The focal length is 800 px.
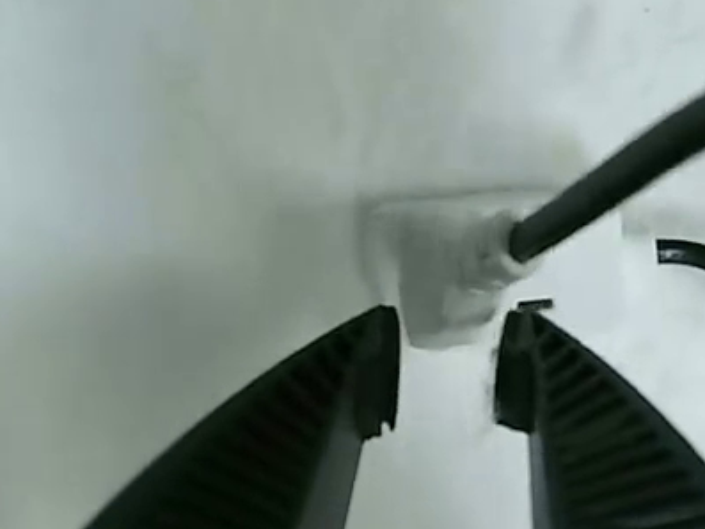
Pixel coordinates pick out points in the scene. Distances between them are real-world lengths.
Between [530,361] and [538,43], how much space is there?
71 mm

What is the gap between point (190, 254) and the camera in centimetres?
17.6

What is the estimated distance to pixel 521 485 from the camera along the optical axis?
175 millimetres

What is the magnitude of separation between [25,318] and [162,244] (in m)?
0.03

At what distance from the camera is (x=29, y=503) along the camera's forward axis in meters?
0.19

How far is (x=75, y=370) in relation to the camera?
0.18 metres

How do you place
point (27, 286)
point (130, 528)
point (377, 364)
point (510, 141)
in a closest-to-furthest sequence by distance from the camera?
point (130, 528), point (377, 364), point (510, 141), point (27, 286)

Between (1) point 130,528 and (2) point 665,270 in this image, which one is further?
(2) point 665,270

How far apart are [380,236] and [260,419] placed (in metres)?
0.07

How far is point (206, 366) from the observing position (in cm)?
18.0

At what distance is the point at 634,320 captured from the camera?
6.48 inches

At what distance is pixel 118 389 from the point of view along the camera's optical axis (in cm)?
18.4

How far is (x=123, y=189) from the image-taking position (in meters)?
0.17

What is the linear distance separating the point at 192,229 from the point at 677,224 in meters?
0.10

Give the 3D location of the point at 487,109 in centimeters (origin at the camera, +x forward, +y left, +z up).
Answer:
(16.1, -2.7, 3.2)

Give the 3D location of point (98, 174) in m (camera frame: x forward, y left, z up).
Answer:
(0.175, 0.052, 0.019)

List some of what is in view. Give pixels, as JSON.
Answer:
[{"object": "plug", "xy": [435, 265]}]

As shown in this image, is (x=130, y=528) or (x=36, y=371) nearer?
(x=130, y=528)
